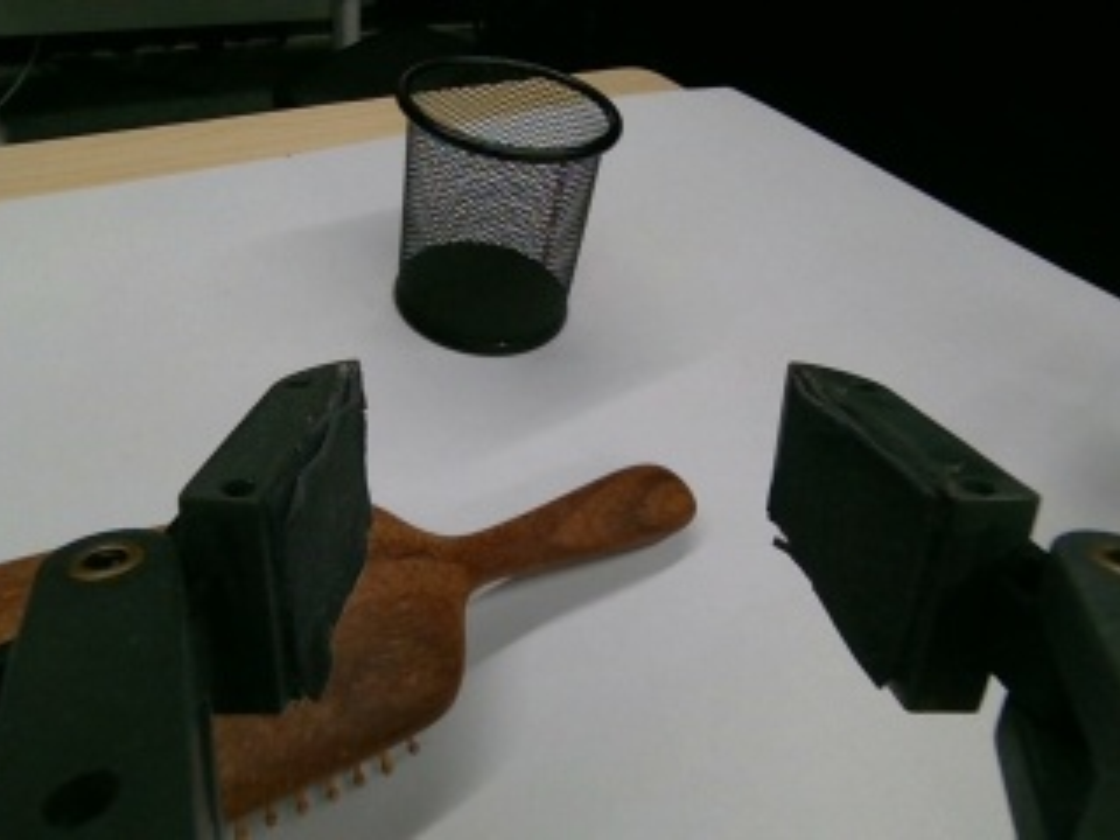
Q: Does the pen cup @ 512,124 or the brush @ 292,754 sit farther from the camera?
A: The pen cup lies farther out.
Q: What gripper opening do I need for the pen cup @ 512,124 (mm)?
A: Maybe 74 mm.
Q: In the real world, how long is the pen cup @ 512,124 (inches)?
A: About 4.9 in.
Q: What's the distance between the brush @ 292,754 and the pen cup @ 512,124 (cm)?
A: Around 27.1 cm, point to point.
